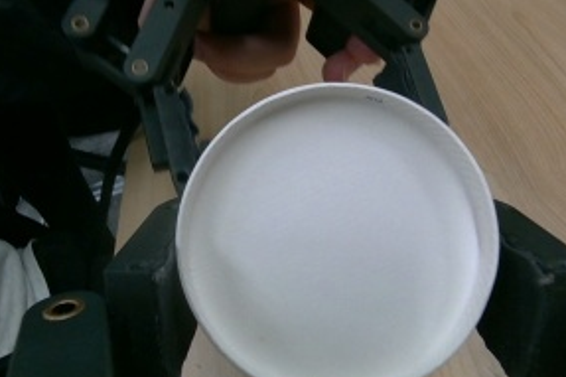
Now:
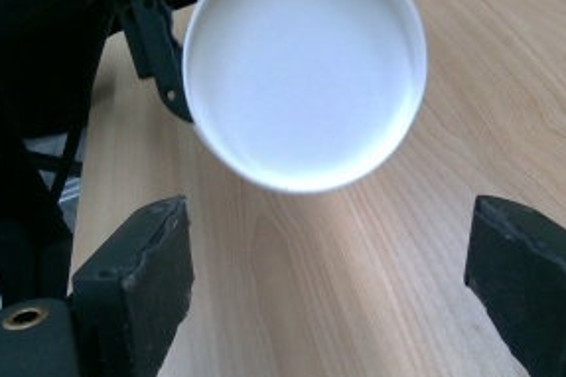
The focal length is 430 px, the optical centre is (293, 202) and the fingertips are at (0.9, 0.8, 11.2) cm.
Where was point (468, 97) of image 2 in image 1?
[502, 132]
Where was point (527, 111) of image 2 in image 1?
[563, 150]
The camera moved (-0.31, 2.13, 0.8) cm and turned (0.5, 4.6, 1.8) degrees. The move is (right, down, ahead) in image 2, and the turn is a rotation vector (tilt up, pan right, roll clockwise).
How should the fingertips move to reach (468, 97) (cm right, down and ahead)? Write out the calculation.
Match in image 1: (502, 132)
Lens distortion: small
With the camera's turn undone = (502, 132) rotated by (-0.5, -4.6, -1.8) degrees = (458, 132)
Disparity in y = 132 - 97 = 35 px
Pixels from centre = 132 - 202 = -70 px
Depth = (focal length × move down - pixels from centre × move ahead) / disparity = (430 × 2.13 - (-70) × 0.8) / 35 = (915.9 - (-56)) / 35 = 971.9 / 35 = 27.8 cm
Right of the camera = (x - centre x) × depth / focal length = (468 - 293) × 27.8 / 430 = 11.3 cm
Down from the camera = (y - centre y) × depth / focal length = (97 - 202) × 27.8 / 430 = -6.8 cm
From the fingertips = (right, down, depth) - fingertips = (11.3, -6.8, 27.8) - (0.9, 0.8, 11.2) = (10.4, -7.6, 16.6) cm
Between the fingers? no
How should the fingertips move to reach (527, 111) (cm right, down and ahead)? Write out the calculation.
Match in image 1: (563, 150)
Lens distortion: small
With the camera's turn undone = (563, 150) rotated by (-0.5, -4.6, -1.8) degrees = (515, 149)
Disparity in y = 149 - 111 = 38 px
Pixels from centre = 149 - 202 = -53 px
Depth = (focal length × move down - pixels from centre × move ahead) / disparity = (430 × 2.13 - (-53) × 0.8) / 38 = (915.9 - (-42.4)) / 38 = 958.3 / 38 = 25.2 cm
Right of the camera = (x - centre x) × depth / focal length = (527 - 293) × 25.2 / 430 = 13.7 cm
Down from the camera = (y - centre y) × depth / focal length = (111 - 202) × 25.2 / 430 = -5.3 cm
From the fingertips = (right, down, depth) - fingertips = (13.7, -5.3, 25.2) - (0.9, 0.8, 11.2) = (12.8, -6.1, 14.0) cm
Between the fingers? no
